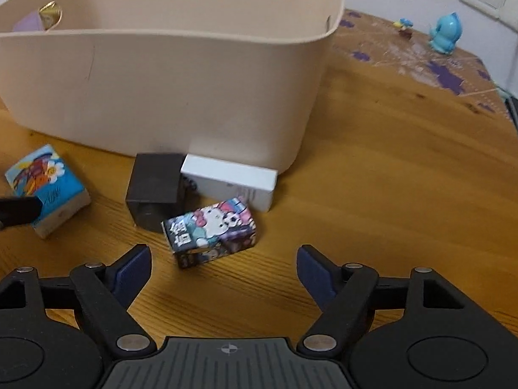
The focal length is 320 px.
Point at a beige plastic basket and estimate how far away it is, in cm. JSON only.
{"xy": [199, 52], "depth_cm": 14.0}
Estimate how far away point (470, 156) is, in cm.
25.6
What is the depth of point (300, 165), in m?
0.244
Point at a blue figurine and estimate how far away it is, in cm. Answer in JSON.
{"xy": [446, 33], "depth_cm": 37.0}
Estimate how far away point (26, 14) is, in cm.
24.6
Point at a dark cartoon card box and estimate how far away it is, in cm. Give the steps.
Pixel: (210, 232)
Edge pixels: (170, 246), (253, 218)
Size in the image = √((253 − 170)² + (246 − 218)²) = 88 px
True size ≈ 5.1 cm
Depth = focal length × true size ÷ size in the image = 320 × 5.1 ÷ 88 = 18.5 cm
